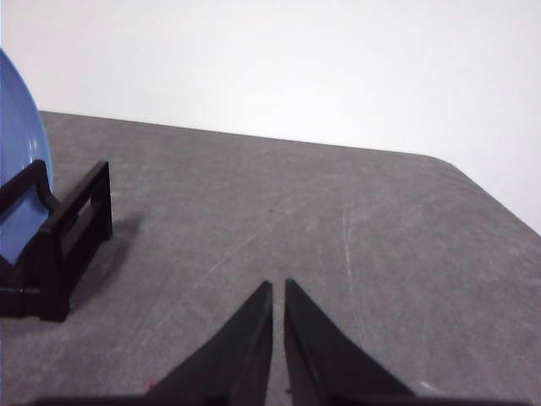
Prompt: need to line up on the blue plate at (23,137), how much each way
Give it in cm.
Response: left by 23.2 cm, then up by 0.1 cm

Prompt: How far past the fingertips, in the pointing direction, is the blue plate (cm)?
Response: 24.3 cm

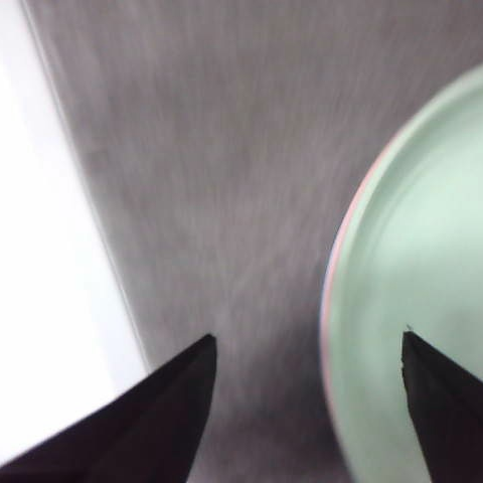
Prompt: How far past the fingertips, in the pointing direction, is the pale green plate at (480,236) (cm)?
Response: 8.9 cm

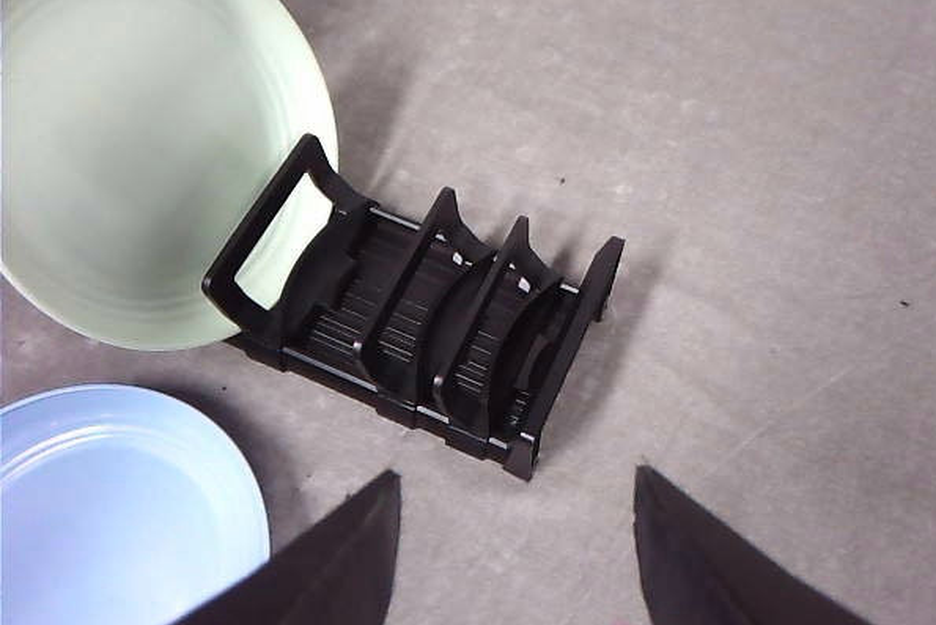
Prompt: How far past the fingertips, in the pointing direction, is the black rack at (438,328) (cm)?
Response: 24.5 cm

